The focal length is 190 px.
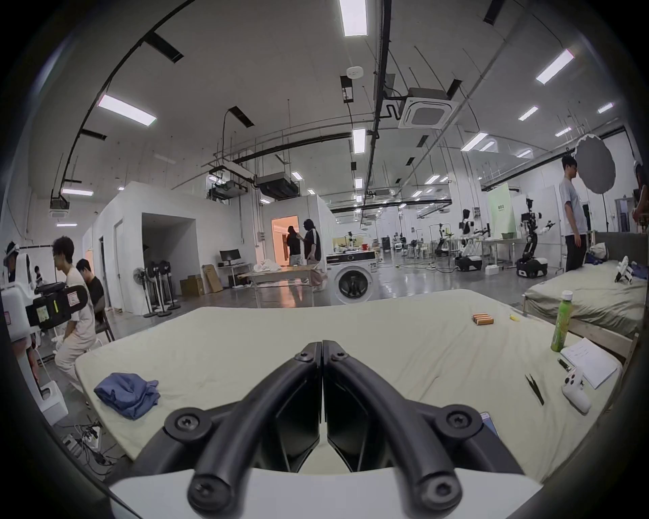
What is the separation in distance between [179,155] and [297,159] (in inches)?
206.07

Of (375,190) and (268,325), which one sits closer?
(268,325)

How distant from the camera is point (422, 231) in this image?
7746 millimetres

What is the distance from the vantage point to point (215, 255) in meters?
5.738

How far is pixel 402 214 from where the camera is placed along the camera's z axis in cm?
789.4

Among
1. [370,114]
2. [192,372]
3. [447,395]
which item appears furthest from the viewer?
[370,114]

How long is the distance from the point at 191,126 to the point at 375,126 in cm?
557.5

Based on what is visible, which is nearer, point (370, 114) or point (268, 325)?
point (268, 325)

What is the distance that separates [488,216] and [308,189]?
8.019 m

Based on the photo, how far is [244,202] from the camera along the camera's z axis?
684.1cm

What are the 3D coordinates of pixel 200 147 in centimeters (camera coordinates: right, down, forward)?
(-465.9, -422.1, 541.9)

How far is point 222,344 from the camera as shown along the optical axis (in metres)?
0.717

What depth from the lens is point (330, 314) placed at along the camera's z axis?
104.5cm

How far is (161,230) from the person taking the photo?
520.0 cm

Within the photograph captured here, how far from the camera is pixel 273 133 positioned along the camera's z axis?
5.791 meters

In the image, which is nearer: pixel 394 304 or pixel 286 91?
pixel 394 304

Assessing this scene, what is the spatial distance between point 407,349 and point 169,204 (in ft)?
19.650

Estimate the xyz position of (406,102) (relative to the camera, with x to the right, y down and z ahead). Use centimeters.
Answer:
(142.2, -274.6, 241.9)

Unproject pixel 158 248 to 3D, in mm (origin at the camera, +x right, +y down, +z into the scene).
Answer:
(-5960, -396, 5170)

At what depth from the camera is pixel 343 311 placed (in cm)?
104.6

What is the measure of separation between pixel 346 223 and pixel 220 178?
17.913 ft

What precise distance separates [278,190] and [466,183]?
690.6 cm

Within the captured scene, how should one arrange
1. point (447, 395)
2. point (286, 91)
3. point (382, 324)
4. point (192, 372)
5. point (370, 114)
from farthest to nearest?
point (370, 114), point (286, 91), point (382, 324), point (192, 372), point (447, 395)
